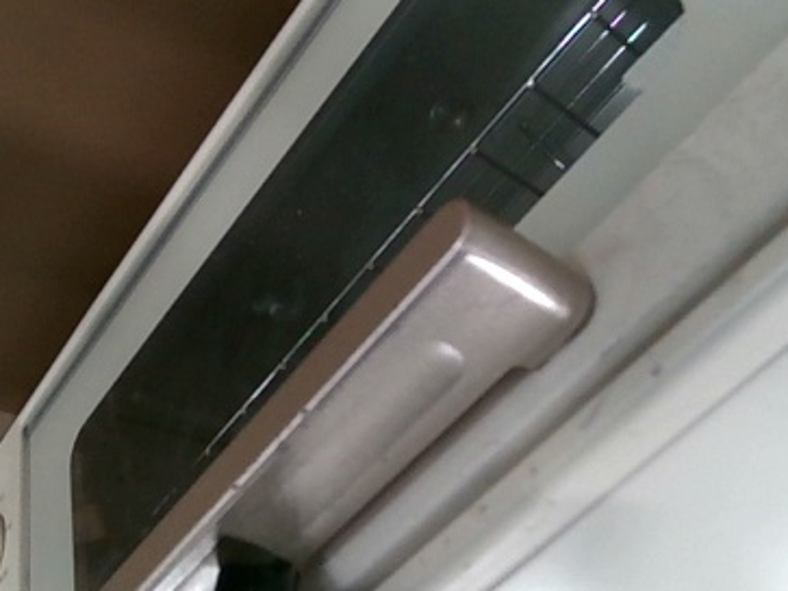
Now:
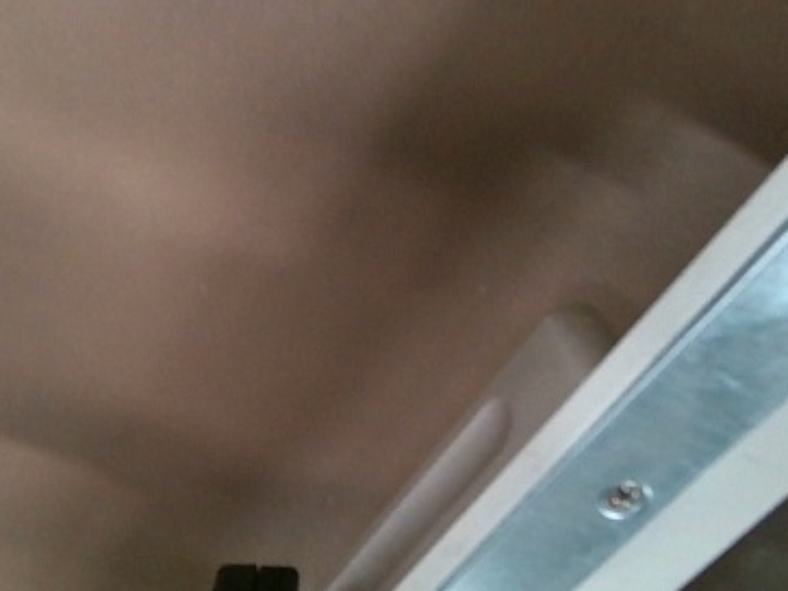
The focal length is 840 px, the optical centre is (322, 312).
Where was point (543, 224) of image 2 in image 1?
out of view
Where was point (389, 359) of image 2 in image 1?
out of view
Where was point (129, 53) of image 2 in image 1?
out of view
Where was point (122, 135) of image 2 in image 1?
out of view
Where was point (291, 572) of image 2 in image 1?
on the gripper
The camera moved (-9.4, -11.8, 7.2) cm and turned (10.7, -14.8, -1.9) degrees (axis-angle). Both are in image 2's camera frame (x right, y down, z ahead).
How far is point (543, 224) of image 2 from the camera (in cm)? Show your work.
Same point in image 1: out of view, so can't triangulate
Depth by eye ≈ 16.1 cm
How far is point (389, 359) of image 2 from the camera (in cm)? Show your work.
Same point in image 1: out of view, so can't triangulate
Depth by eye ≈ 17.6 cm
